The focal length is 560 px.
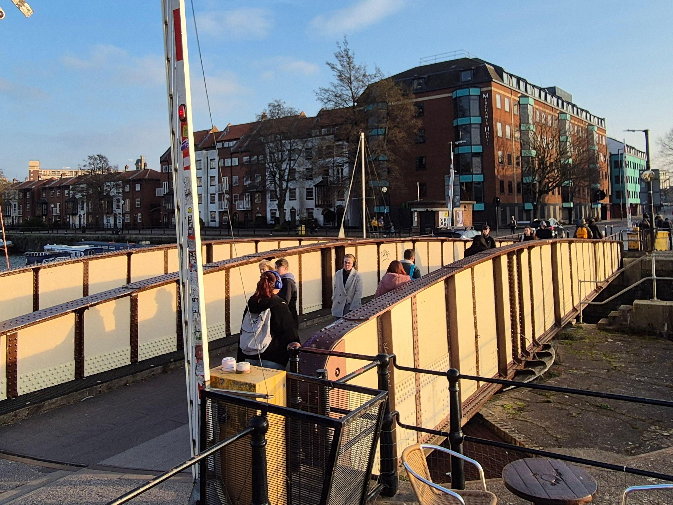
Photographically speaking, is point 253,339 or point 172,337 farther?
point 172,337

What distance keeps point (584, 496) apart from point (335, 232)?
48.6 metres

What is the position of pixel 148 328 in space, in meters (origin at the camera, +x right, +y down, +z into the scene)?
(-2.74, 1.10, 8.11)

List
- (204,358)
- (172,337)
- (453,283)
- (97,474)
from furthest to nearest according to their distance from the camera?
(172,337) > (453,283) > (97,474) > (204,358)

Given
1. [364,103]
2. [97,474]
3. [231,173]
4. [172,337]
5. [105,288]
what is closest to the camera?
[97,474]

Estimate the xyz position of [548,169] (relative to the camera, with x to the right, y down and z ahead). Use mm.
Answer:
(21978, -8655, 58885)

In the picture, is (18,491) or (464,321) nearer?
(18,491)

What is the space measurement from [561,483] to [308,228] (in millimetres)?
53435

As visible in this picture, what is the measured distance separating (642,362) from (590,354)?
1.13 meters

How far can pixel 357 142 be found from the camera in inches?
1843

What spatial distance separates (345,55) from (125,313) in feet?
142

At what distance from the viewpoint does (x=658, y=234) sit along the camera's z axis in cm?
2486

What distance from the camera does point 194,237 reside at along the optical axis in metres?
3.57

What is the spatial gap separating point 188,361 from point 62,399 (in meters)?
3.68

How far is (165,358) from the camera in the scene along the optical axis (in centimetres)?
825

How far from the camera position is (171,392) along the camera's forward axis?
7.14 m

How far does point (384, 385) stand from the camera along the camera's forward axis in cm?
433

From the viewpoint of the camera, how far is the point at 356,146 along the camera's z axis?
154 ft

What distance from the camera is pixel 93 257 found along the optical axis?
1142 cm

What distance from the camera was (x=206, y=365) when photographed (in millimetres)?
3699

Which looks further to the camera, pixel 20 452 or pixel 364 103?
pixel 364 103

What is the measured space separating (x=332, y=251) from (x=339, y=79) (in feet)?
125

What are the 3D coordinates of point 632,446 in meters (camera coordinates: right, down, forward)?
(4.54, 2.98, 8.74)
